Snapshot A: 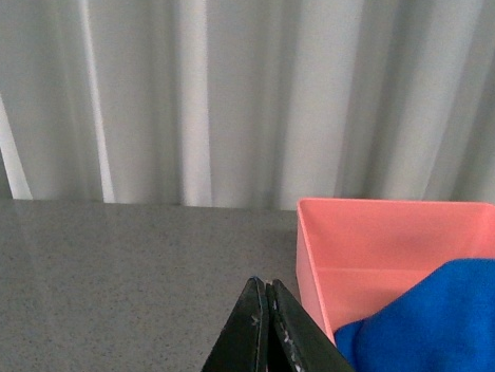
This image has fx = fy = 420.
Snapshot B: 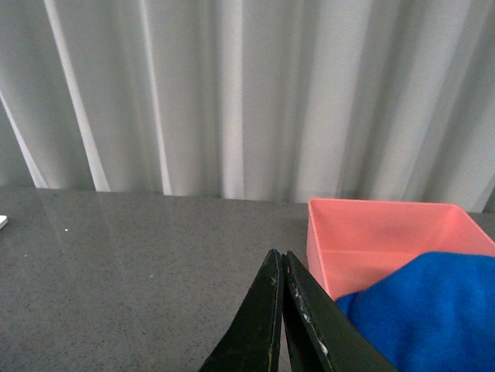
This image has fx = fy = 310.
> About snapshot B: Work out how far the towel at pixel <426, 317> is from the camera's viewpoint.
339 millimeters
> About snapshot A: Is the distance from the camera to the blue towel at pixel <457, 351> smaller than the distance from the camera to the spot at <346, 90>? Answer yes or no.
yes
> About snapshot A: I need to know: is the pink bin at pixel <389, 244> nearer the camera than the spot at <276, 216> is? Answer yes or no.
yes
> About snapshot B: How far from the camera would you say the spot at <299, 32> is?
528 millimeters
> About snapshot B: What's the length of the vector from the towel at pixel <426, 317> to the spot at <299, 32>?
467 millimeters
